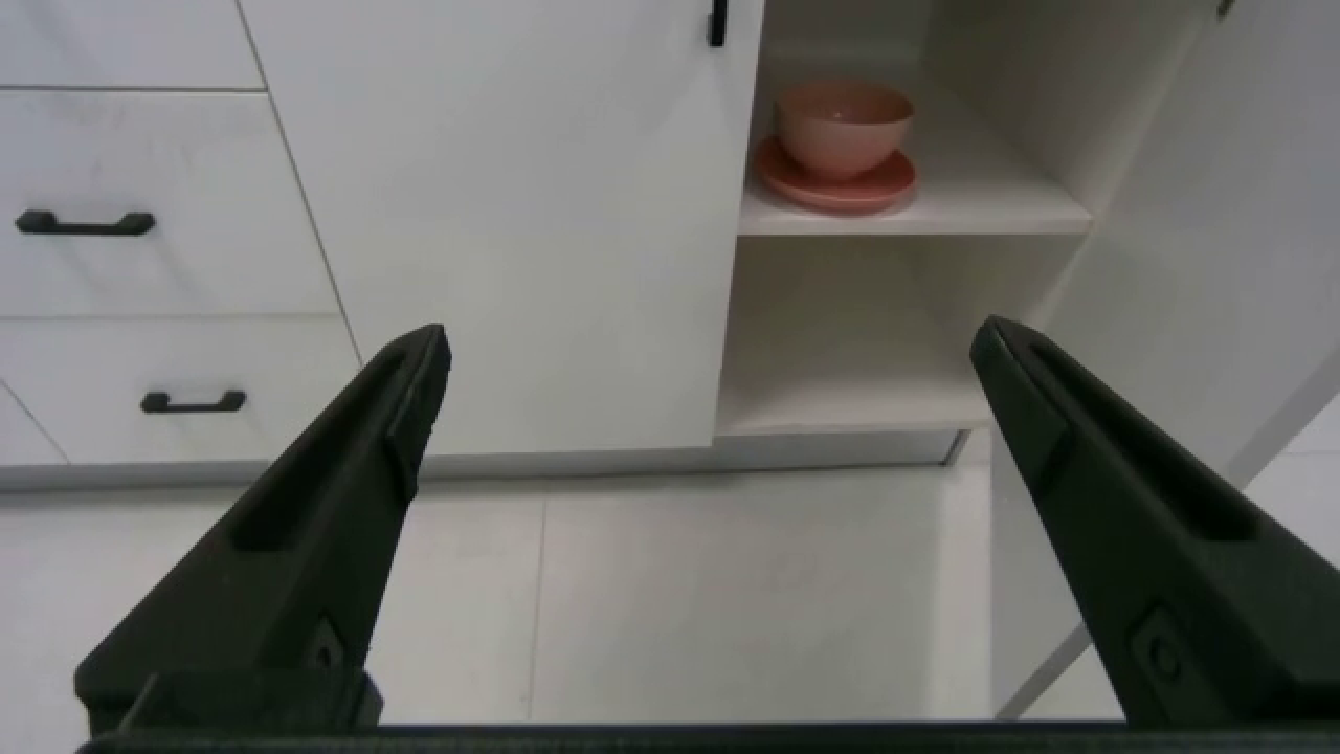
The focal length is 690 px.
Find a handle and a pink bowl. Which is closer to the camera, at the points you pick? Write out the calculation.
Handle: pixel (34, 223), depth ≈ 59.4 cm
Pink bowl: pixel (849, 103), depth ≈ 76.7 cm
Compare the depths: 59.4 < 76.7
Answer: handle
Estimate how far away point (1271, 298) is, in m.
0.544
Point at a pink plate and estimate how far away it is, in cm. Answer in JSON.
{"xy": [863, 195], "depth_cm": 69.3}
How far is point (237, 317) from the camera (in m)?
0.682
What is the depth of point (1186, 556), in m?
0.078
